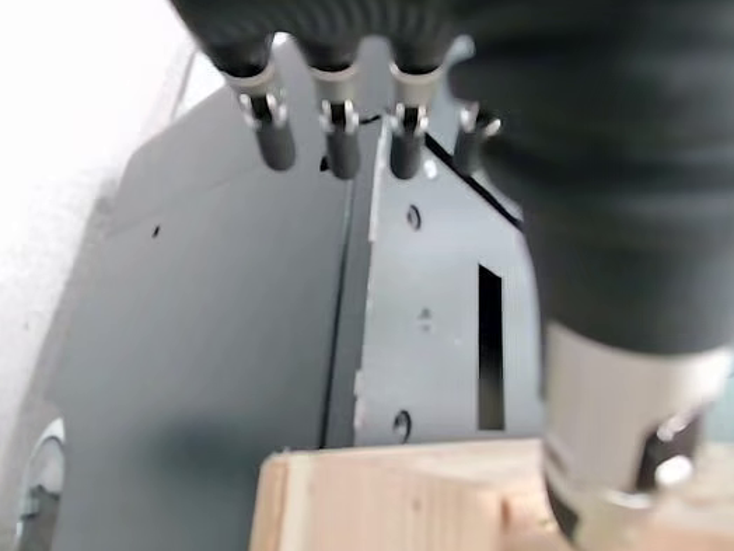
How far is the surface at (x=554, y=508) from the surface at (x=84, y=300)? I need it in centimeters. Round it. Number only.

45

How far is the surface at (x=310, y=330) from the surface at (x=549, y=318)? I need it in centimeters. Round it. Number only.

14

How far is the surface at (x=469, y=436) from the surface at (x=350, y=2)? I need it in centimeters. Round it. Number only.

20

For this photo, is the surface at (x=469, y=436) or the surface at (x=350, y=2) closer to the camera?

surface at (x=350, y=2)

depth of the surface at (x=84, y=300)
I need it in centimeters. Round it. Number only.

42

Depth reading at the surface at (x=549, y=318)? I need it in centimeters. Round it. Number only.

6

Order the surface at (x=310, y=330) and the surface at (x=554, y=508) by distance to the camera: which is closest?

surface at (x=554, y=508)

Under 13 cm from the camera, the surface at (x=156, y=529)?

no

